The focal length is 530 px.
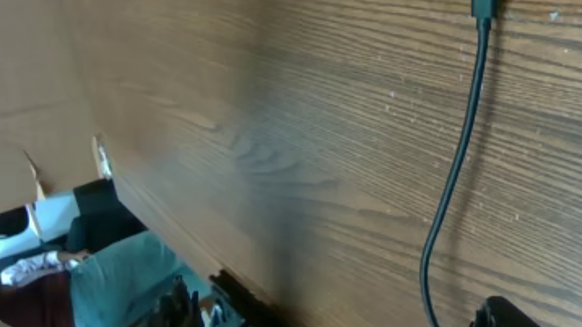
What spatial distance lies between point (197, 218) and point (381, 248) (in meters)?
0.348

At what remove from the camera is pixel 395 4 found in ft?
0.915

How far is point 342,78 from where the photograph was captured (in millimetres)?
340

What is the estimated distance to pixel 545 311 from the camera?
26.9 cm

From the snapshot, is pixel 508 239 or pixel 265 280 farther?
pixel 265 280

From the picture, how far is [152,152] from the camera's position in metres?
0.727

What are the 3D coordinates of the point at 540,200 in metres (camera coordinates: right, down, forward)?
(0.122, 0.018, 0.247)

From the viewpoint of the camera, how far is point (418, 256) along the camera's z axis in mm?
340

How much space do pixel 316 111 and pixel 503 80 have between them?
16.1 centimetres

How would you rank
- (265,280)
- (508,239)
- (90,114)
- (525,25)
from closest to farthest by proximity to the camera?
(525,25) → (508,239) → (265,280) → (90,114)

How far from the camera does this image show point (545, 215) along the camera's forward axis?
0.248m

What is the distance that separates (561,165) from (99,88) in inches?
29.23

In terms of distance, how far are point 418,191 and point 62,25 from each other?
70.6 cm

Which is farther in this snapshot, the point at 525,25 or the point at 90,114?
the point at 90,114

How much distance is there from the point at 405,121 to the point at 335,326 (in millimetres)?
237

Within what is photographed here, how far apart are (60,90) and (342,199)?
63.1 centimetres

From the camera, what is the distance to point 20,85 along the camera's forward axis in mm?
833

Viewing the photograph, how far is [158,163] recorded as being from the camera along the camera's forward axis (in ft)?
2.374

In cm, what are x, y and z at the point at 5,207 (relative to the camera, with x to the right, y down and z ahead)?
(-44.1, 6.7, 88.1)

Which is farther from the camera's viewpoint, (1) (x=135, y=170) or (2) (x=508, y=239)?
(1) (x=135, y=170)

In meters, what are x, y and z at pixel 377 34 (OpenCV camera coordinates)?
(0.051, -0.075, 0.299)

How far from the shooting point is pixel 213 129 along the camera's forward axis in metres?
0.535

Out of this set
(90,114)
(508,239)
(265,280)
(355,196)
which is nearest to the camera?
(508,239)
